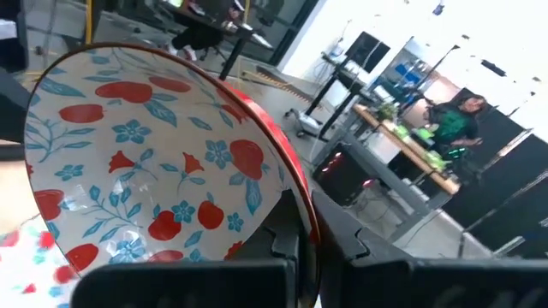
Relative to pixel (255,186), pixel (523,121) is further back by 344 cm.
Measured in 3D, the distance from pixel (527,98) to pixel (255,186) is 452 cm.
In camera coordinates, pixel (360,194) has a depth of 315 cm.
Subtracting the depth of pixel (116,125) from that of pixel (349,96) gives 344 cm.
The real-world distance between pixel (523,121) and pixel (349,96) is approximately 230 cm.
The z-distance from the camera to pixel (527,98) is 338 cm.
